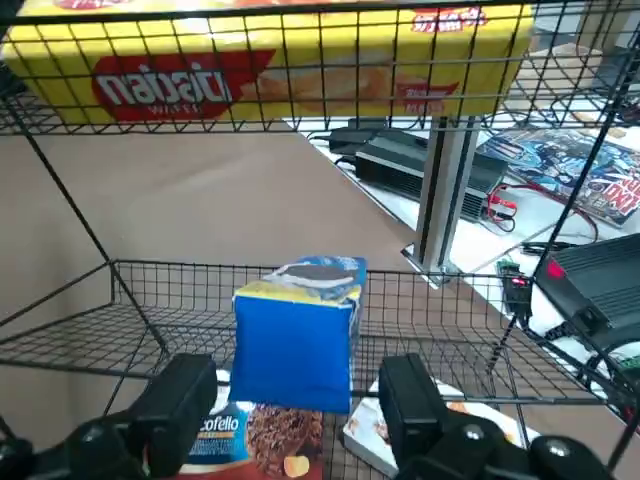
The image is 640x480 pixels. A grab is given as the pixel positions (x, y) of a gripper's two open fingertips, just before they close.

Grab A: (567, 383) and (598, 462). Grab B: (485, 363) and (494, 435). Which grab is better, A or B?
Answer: A

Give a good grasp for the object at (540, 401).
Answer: [[520, 378], [538, 468]]

